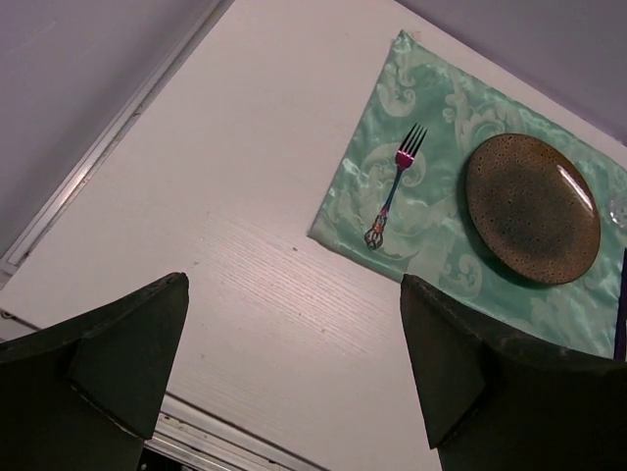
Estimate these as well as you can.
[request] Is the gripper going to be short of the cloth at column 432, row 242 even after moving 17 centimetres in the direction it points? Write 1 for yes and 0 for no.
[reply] 1
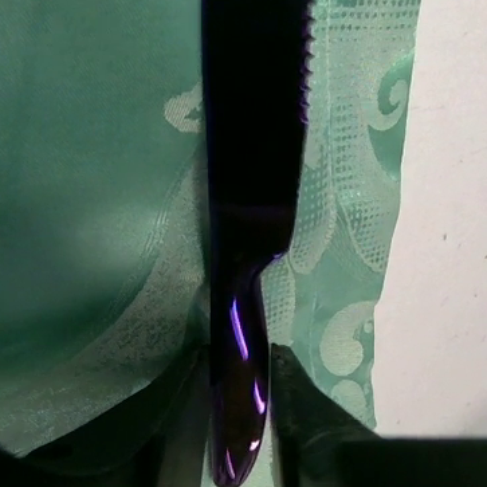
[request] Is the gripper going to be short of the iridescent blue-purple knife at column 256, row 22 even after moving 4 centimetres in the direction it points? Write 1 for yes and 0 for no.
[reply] 0
